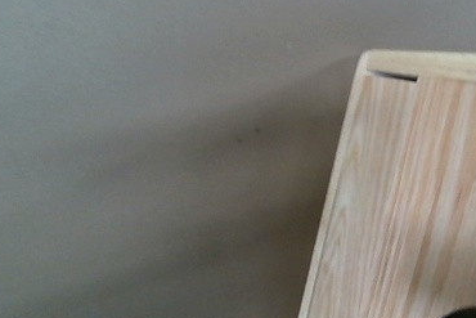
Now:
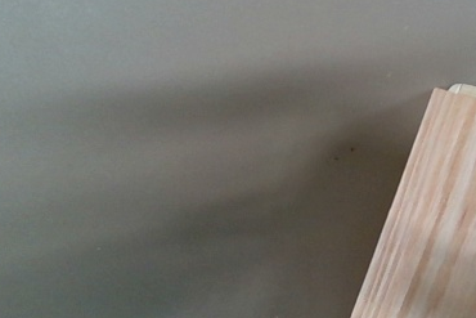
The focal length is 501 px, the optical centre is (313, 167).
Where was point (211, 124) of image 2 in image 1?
[90, 111]
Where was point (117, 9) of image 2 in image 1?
out of view
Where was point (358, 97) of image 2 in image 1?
[256, 72]
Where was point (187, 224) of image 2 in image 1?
[77, 224]
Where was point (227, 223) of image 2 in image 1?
[123, 220]
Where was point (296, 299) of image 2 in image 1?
[216, 299]
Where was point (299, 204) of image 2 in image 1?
[204, 193]
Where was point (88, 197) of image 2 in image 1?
out of view
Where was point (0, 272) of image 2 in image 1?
out of view
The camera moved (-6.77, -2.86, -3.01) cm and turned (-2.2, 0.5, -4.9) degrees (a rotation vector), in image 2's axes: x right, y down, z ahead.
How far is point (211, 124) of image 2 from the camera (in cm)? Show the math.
In image 1: (90, 111)
Lens distortion: small
Without the rotation = (90, 111) rotated by (2.2, -0.5, 4.9) degrees = (90, 72)
Shift in x = 90 - 211 = -121 px
Pixels from centre = 90 - 313 = -223 px
Depth = (focal length × move right - pixels from centre × move ahead) / shift = (501 × (-6.77) - (-223) × (-3.01)) / (-121) = (-3391.77 - 671.23) / (-121) = -4063 / (-121) = 33.6 cm
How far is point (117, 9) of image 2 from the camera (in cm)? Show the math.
In image 1: out of view, so can't triangulate
Depth by eye ≈ 29.1 cm
